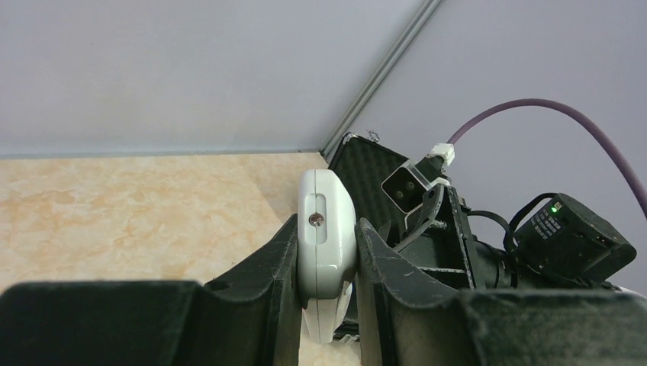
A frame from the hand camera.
distance from the spot at x=79, y=43 to the remote control at pixel x=324, y=259?
Answer:
About 0.514 m, straight-line.
Which object lies further away from the lens, the remote control at pixel x=324, y=259 or the spot at x=472, y=247?
Answer:
The spot at x=472, y=247 is further.
What depth would a depth sensor at the camera report for the spot at x=190, y=214?
Answer:
0.577 m, roughly.
